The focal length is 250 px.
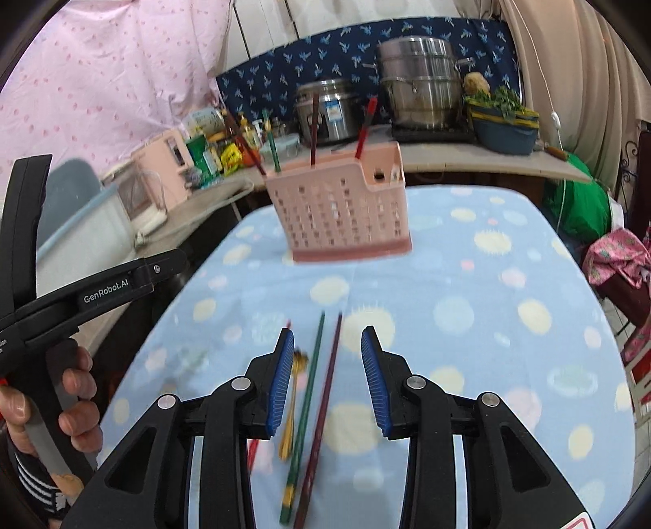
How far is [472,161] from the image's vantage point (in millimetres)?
519

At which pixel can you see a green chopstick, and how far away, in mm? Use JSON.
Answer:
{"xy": [307, 406], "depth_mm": 216}

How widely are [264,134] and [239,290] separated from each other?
3.005 feet

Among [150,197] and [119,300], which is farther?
[150,197]

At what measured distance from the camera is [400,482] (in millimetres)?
142

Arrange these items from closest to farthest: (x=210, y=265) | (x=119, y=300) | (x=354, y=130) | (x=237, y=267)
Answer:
(x=119, y=300) < (x=237, y=267) < (x=210, y=265) < (x=354, y=130)

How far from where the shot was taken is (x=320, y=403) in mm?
217

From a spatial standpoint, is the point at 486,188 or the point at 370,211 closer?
the point at 370,211

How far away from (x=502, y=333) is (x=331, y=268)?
0.245 meters

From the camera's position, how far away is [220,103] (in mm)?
1045

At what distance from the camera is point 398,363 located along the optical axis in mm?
88

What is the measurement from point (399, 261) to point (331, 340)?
0.482 feet

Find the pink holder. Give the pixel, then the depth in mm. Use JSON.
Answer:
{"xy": [341, 211], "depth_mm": 323}

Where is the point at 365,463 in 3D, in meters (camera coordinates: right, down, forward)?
(0.031, 0.156, 0.163)

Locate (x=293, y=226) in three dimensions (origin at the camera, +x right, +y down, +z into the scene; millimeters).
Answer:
(-48, -68, 358)

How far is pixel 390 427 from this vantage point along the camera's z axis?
6.2cm

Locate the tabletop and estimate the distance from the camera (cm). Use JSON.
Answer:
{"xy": [509, 285], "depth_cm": 25.4}

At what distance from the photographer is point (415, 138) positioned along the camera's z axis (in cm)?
68.0

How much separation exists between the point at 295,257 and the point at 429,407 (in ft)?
1.159

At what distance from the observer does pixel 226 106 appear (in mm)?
1056
